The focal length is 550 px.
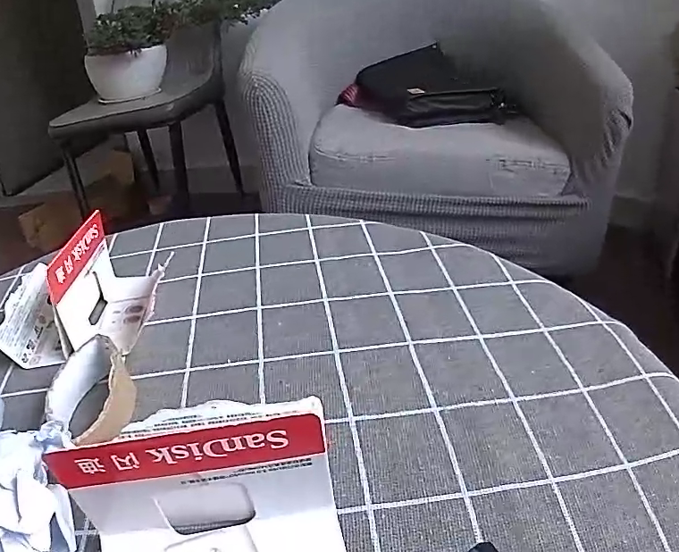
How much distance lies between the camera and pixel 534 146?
0.980 meters

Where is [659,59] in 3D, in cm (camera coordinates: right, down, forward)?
(88.6, -64.5, 125.2)

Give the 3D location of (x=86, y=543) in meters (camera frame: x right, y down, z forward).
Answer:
(-0.084, 0.087, 0.152)

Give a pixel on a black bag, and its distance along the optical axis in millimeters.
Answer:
(428,85), 1154 millimeters

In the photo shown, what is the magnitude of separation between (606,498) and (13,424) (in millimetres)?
239

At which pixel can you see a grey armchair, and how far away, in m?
(446, 129), 1.057 m

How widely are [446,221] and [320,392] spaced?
83.2cm

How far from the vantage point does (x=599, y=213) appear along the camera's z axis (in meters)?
0.979

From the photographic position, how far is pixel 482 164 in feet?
3.137

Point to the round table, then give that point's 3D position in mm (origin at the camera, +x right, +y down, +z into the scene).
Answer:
(446, 424), at (40, 53, 195)

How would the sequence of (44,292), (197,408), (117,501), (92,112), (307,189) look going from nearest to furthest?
(117,501) < (197,408) < (44,292) < (307,189) < (92,112)

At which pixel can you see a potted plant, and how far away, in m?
[133,49], 1.213 m

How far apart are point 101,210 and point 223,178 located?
0.412 metres

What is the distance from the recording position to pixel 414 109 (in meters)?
1.078

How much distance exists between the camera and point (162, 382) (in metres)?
0.222

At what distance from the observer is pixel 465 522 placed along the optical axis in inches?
6.19

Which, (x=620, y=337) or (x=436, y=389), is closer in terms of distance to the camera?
(x=436, y=389)

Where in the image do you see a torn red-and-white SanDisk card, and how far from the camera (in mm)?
(222,514), 147 mm

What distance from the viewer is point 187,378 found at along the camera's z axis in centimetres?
22.4

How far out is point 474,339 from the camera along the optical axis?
0.238 m

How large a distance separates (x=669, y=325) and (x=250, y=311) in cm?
116.7

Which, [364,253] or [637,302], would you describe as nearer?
[364,253]

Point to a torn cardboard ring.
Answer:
(97, 397)
